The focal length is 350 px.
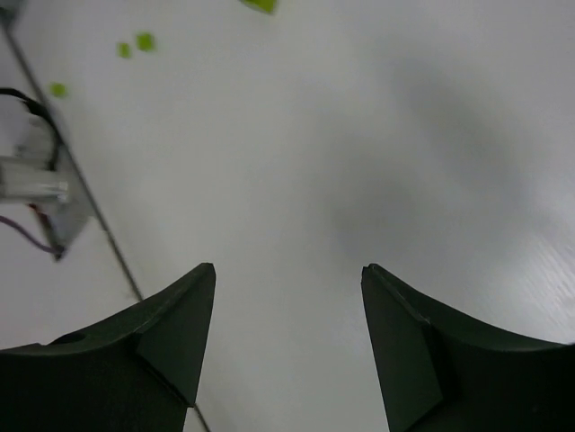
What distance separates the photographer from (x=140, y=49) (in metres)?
0.42

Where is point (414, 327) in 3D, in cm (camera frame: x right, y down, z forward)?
(3.0, 2.7, 8.8)

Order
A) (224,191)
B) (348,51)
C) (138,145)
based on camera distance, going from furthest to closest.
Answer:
(138,145), (224,191), (348,51)

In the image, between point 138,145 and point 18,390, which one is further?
point 138,145

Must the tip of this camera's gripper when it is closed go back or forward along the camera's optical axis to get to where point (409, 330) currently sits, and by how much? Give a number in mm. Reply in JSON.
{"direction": "back", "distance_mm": 57}

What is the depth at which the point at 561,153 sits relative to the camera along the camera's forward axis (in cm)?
23.8

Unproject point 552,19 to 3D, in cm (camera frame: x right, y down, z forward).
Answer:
(17.4, -13.5, 23.5)

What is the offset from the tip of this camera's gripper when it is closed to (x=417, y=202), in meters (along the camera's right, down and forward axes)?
(0.102, -0.036, 0.136)

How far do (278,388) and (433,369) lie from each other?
322 millimetres

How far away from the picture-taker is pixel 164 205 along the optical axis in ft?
1.39

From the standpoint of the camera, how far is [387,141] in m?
0.29

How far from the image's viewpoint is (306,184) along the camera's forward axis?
0.33 m

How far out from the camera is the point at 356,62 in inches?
11.83

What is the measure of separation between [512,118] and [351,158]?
12.2 centimetres

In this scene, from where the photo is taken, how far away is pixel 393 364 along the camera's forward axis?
107 mm

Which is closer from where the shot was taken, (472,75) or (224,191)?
(472,75)

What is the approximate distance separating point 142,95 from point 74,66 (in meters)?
0.15

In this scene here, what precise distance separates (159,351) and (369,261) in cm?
24.1

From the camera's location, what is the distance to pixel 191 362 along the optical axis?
0.12m

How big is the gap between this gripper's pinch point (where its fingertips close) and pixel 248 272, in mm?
228

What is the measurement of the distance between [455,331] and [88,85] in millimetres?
552

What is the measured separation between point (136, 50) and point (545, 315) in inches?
19.56

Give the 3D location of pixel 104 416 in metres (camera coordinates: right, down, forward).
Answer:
(-0.034, 0.036, 0.064)

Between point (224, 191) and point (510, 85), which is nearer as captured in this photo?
point (510, 85)

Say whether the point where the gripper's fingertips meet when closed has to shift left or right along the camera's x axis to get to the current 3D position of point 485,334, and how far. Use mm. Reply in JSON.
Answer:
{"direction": "right", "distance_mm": 44}

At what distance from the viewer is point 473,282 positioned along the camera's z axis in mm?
269

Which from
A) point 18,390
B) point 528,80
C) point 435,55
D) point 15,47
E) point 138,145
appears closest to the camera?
point 18,390
